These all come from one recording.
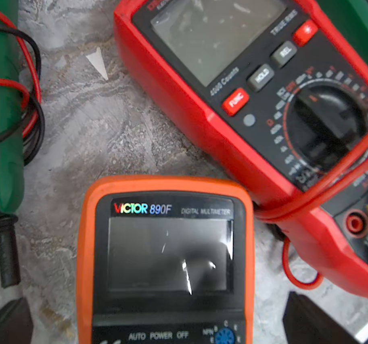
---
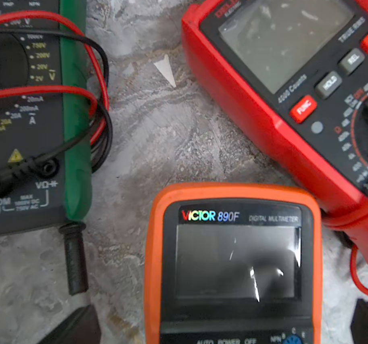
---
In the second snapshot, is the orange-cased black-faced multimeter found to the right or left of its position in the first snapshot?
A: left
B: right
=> B
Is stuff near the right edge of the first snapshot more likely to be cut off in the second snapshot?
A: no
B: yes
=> B
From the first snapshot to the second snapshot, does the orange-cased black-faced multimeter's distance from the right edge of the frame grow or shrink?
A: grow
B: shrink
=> B
